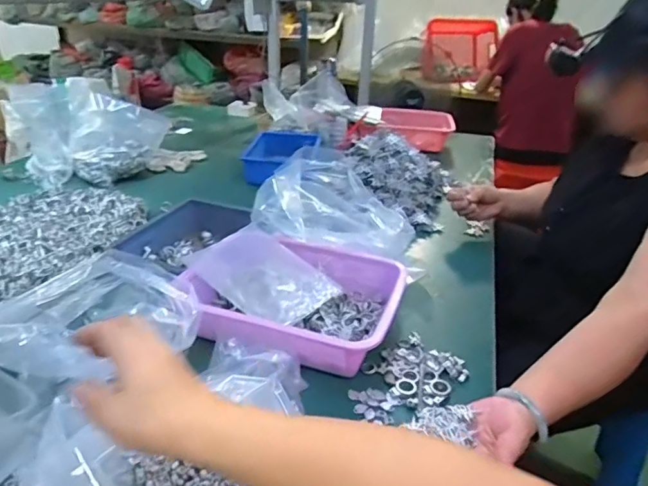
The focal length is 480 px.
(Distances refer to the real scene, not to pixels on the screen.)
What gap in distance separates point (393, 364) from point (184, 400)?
37.9 centimetres

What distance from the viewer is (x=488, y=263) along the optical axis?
91.0 cm

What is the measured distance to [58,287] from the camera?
1.970 feet

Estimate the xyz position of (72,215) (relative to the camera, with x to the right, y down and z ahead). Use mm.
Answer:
(-492, -54, 948)

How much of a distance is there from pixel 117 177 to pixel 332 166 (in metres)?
0.55

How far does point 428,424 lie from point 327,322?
22.1 cm

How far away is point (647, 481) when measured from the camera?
1247 millimetres

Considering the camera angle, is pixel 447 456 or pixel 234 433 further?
pixel 234 433

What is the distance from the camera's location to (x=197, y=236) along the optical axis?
93.5 cm

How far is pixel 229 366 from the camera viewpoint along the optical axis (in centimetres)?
58.7

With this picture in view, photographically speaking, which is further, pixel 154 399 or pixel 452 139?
pixel 452 139

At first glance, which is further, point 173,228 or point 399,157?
point 399,157

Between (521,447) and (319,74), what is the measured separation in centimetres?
132.0

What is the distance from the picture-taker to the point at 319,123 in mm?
1413

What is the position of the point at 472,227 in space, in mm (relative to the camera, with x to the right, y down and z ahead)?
(310, -33, 1013)

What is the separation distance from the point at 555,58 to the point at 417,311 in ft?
1.50

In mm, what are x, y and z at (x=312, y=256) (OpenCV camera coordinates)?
(-19, 22, 775)

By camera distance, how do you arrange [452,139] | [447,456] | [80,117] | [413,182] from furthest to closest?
[452,139]
[80,117]
[413,182]
[447,456]

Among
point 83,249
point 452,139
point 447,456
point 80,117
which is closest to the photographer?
point 447,456

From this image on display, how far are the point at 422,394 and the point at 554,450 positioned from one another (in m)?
0.88

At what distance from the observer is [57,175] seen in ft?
3.79

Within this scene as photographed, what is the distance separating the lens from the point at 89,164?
1.16 m

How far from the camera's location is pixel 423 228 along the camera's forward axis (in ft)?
3.30
